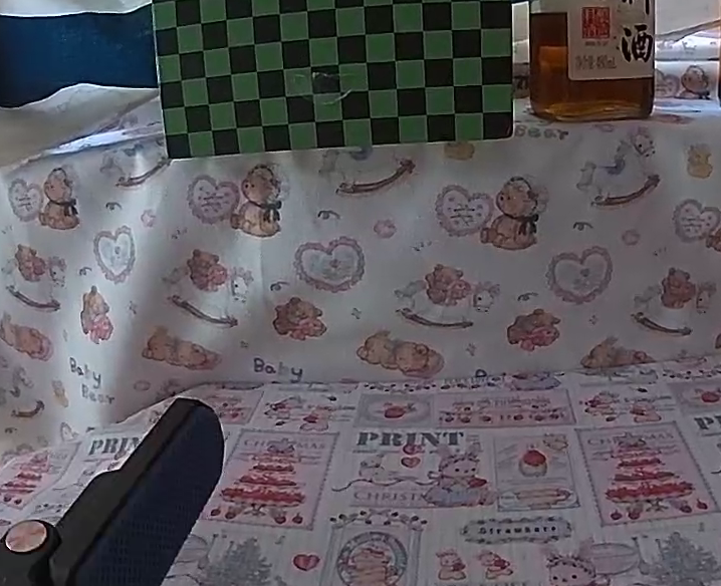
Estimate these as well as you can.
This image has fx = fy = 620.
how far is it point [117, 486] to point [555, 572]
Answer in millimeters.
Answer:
186 millimeters
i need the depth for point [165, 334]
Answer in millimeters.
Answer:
359 millimeters
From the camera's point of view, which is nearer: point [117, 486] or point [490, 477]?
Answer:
point [117, 486]
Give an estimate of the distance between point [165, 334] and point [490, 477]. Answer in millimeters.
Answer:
204 millimeters
